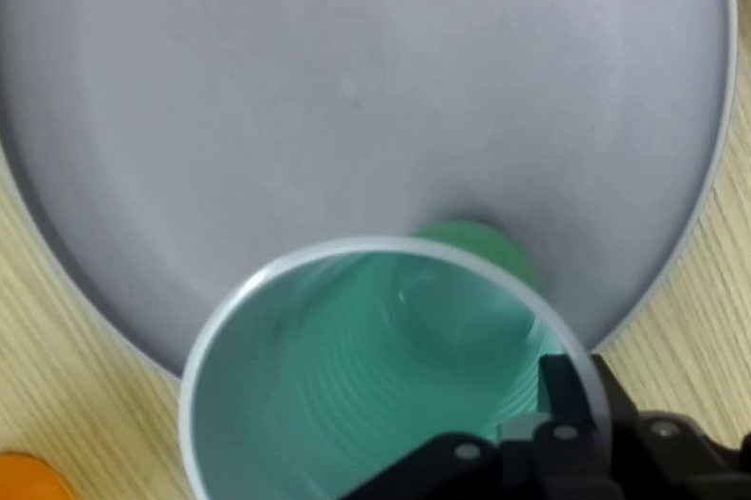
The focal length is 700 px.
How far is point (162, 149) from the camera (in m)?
0.27
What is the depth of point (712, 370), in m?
0.26
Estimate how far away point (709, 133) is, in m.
0.23
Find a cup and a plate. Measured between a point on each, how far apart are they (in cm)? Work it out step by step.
Cup: pixel (376, 343), depth ≈ 23.2 cm
Plate: pixel (236, 126), depth ≈ 26.1 cm
Difference in the image plane ≈ 9.8 cm
Depth difference = 26.1 − 23.2 = 2.9 cm
Straight-line distance = √(difference in the image plane² + depth difference²) = √(9.8² + 2.9²) = 10.2 cm
